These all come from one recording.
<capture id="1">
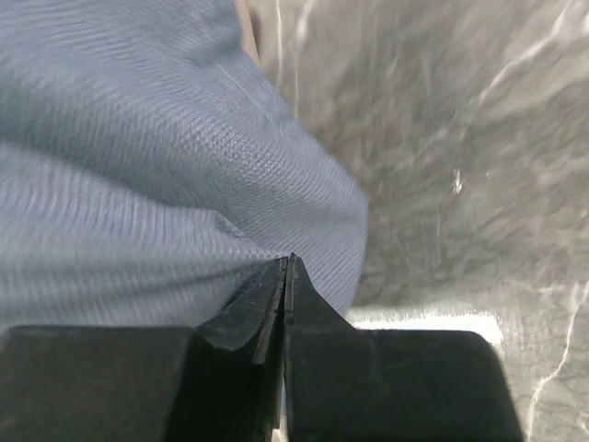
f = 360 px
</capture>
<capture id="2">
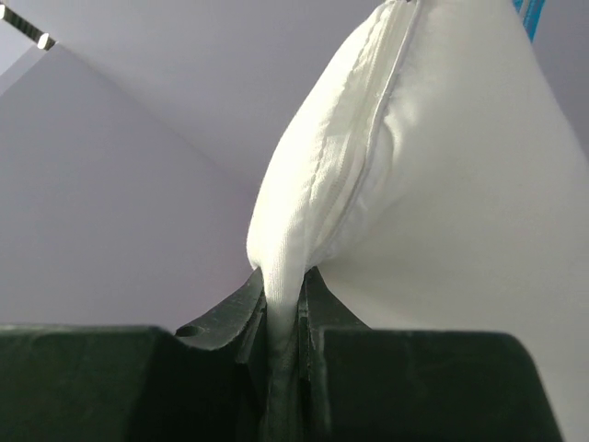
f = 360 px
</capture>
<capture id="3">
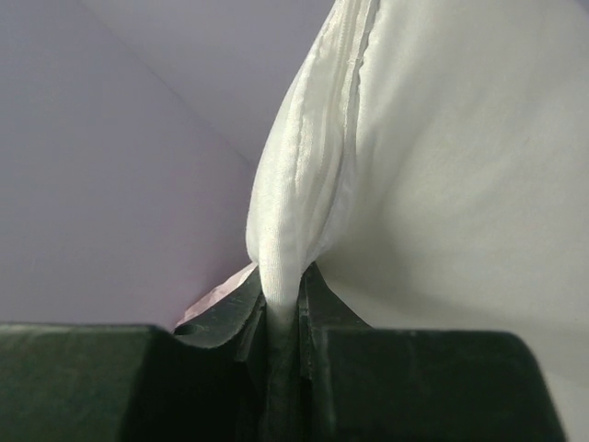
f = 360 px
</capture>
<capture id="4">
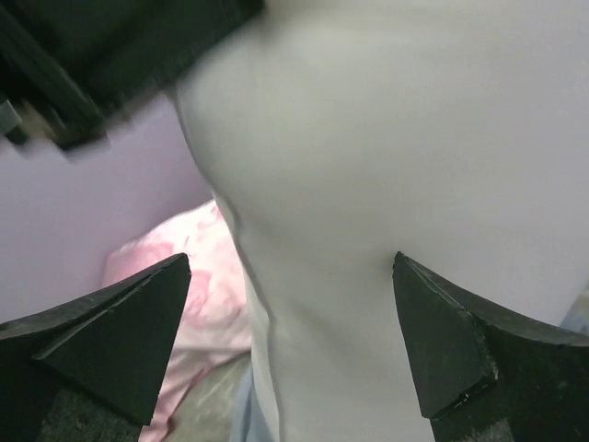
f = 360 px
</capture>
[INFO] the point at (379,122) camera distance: 153 mm
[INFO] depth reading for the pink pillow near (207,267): 640 mm
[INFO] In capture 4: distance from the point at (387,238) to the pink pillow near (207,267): 521 mm
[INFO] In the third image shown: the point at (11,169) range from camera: 596 mm
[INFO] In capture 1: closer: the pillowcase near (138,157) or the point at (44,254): The point at (44,254)
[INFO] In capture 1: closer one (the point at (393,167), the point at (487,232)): The point at (487,232)
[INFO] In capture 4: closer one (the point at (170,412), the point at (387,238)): The point at (387,238)
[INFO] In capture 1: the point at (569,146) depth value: 214 mm
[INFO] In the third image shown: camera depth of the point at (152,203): 780 mm
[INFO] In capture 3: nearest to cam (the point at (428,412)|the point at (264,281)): The point at (428,412)
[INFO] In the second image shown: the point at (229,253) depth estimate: 1084 mm
